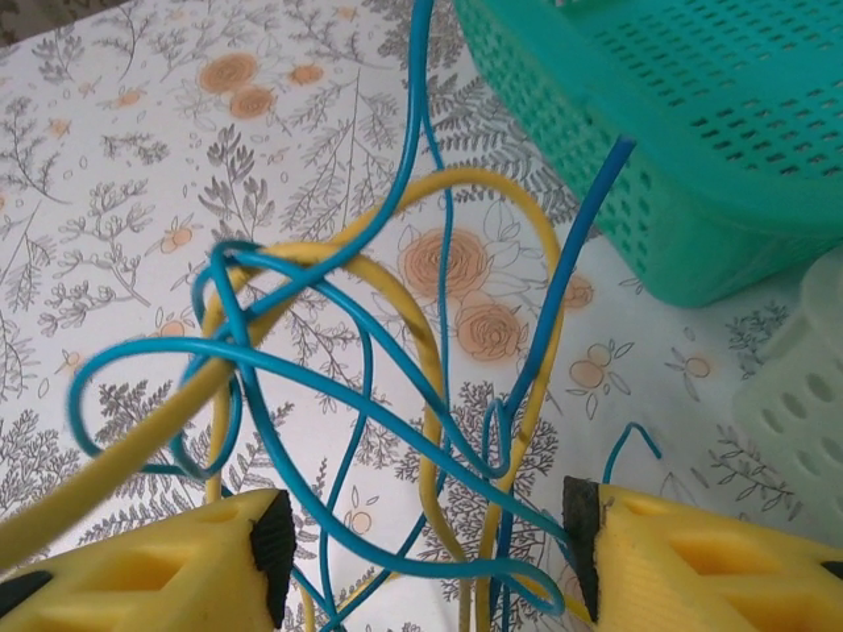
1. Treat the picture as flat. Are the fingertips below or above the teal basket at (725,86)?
below
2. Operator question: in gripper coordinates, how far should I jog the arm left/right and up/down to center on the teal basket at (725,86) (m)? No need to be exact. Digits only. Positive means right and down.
+0.16, -0.07
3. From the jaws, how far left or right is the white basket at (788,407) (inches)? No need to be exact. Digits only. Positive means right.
+4
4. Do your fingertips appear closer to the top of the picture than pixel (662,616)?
yes
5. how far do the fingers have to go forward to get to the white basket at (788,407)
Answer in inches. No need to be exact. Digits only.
2
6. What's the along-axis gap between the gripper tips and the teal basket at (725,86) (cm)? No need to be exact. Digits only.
22
